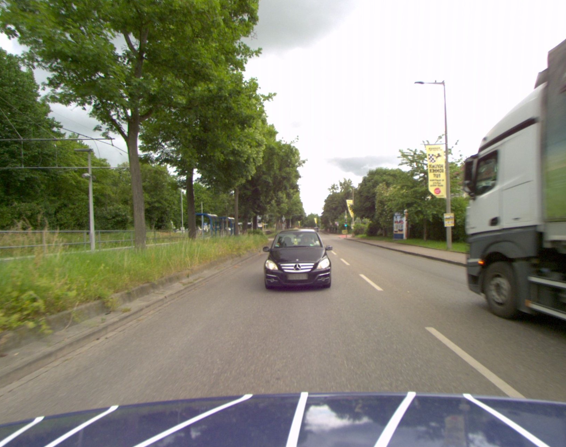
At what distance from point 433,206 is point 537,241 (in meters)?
23.1

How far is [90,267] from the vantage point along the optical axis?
682 centimetres

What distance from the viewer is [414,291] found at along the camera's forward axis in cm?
819

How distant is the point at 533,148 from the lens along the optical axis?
15.2 feet

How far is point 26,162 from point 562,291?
31206mm

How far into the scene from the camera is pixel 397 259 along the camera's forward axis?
16.9 m

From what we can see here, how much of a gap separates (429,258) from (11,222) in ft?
94.3

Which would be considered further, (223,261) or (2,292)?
(223,261)

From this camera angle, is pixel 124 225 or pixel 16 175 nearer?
pixel 16 175

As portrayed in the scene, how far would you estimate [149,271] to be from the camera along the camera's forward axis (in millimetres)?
8034

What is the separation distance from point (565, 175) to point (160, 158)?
14.2m

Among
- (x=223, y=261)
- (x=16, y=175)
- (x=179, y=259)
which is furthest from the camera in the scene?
(x=16, y=175)

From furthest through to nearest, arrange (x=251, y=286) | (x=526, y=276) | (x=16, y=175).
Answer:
(x=16, y=175) → (x=251, y=286) → (x=526, y=276)

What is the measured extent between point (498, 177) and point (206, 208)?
65669mm

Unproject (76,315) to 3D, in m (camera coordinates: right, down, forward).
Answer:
(-3.33, 1.51, 5.38)

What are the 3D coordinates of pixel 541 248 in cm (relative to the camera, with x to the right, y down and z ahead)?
(366, 36, 420)

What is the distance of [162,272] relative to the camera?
28.9 feet

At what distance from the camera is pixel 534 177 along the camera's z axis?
4630 mm

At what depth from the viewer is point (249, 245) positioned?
20690mm

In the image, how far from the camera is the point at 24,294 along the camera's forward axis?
14.3 feet

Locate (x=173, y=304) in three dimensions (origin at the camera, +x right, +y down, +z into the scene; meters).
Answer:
(-2.54, 1.92, 7.63)

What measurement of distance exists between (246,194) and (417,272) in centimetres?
1905

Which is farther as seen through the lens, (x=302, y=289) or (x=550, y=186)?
(x=302, y=289)
